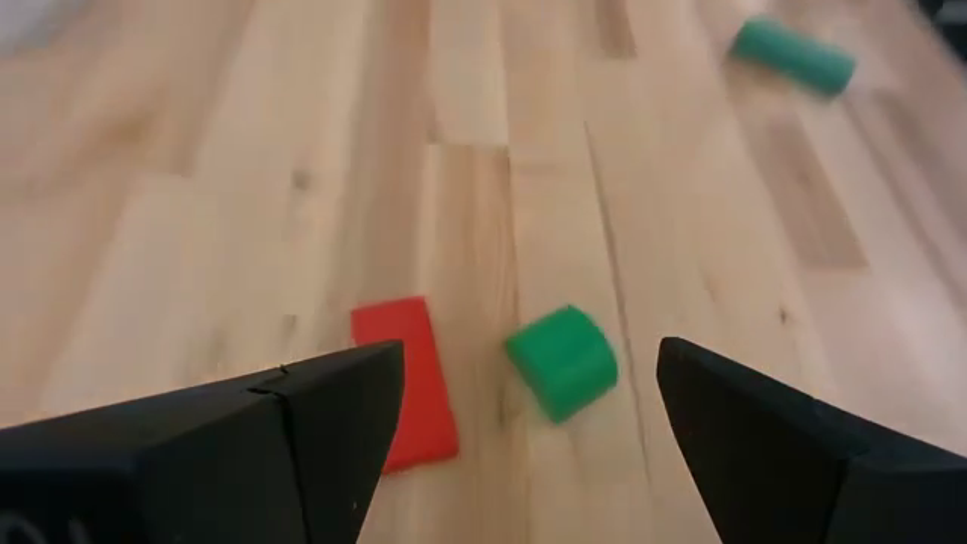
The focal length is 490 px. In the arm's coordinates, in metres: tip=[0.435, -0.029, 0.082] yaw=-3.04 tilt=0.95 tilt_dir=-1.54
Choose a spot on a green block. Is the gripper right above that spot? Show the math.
Green block: at (562, 355)
Where the gripper would land: (494, 458)
Gap right in the image ≈ 0.024 m
Gap up in the image ≈ 0.033 m
Image right, in the arm's axes = (cos(yaw), sin(yaw)) = (cos(-3.04), sin(-3.04)) = (-0.995, -0.101)
Image up, in the arm's axes = (-sin(yaw), cos(yaw)) = (0.101, -0.995)
Move = gap right · image right + gap up · image up = 0.024 · (-0.995, -0.101) + 0.033 · (0.101, -0.995) = (-0.021, -0.035) m
Target = tip + move = (0.435, -0.029) + (-0.021, -0.035) = (0.414, -0.064) m
Distance to move = √((-0.021)² + (-0.035)²) = 0.041 m
Lined up (within 0.02 m)? 0.041 ≥ 0.02, so no
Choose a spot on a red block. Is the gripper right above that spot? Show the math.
Red block: at (395, 319)
Where the gripper would land: (494, 458)
Gap right in the image ≈ -0.040 m
Gap up in the image ≈ 0.046 m
Image right, in the arm's axes = (cos(yaw), sin(yaw)) = (cos(-3.04), sin(-3.04)) = (-0.995, -0.101)
Image up, in the arm's axes = (-sin(yaw), cos(yaw)) = (0.101, -0.995)
Move = gap right · image right + gap up · image up = -0.040 · (-0.995, -0.101) + 0.046 · (0.101, -0.995) = (0.044, -0.042) m
Target = tip + move = (0.435, -0.029) + (0.044, -0.042) = (0.479, -0.071) m
Distance to move = √(0.044² + (-0.042)²) = 0.061 m
Lined up (within 0.02 m)? 0.061 ≥ 0.02, so no
